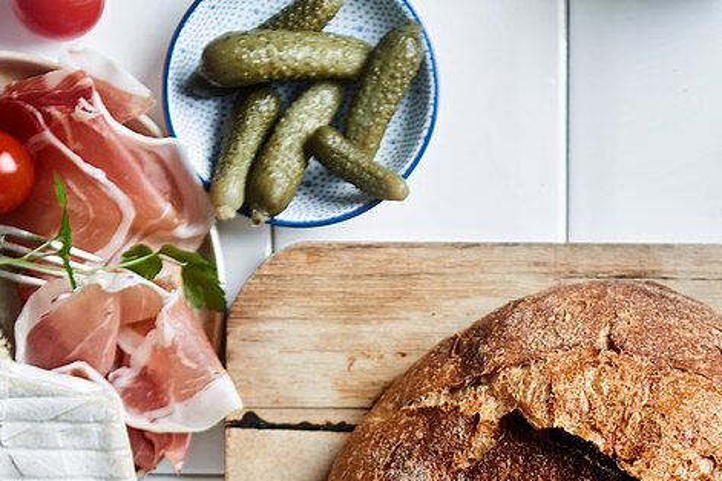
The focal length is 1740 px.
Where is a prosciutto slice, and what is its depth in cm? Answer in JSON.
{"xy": [132, 354], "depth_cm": 58.9}
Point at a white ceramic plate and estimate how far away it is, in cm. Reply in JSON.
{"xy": [255, 8], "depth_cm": 60.1}
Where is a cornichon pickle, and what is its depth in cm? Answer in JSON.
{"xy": [282, 57], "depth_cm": 58.4}
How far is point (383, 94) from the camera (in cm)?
59.2
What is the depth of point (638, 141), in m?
0.618
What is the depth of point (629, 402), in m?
0.540
